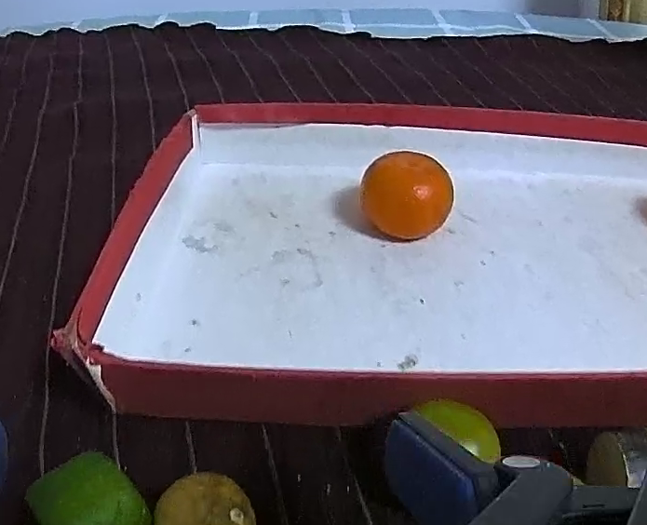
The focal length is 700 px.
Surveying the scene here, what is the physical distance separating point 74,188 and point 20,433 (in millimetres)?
174

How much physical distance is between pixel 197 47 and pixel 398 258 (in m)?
0.33

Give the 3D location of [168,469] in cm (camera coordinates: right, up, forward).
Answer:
(-4.8, -6.6, 21.1)

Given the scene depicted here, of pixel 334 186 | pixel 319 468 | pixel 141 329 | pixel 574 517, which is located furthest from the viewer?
pixel 334 186

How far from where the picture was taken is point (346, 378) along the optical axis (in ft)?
0.66

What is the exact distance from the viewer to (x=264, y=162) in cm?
36.7

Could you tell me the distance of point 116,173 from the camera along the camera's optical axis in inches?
14.55

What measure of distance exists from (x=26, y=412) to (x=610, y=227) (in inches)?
10.93

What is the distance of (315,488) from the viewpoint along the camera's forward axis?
0.21 metres

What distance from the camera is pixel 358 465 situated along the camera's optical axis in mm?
215

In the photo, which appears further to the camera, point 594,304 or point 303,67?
point 303,67

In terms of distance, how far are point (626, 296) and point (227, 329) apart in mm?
172

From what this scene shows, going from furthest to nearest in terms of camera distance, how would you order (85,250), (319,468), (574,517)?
(85,250) → (319,468) → (574,517)

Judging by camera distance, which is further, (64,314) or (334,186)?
(334,186)

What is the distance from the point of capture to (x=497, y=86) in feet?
1.60

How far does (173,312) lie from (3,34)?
0.50 m

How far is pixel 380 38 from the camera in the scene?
56.5 centimetres

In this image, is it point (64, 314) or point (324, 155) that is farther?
point (324, 155)

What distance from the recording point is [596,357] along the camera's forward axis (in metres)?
0.26

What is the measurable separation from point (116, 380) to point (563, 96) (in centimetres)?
39.5

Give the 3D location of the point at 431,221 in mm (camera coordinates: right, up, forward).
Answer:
(49, 18, 309)

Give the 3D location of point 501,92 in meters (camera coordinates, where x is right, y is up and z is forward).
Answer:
(0.131, 0.120, 0.481)

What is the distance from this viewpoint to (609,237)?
0.32 metres
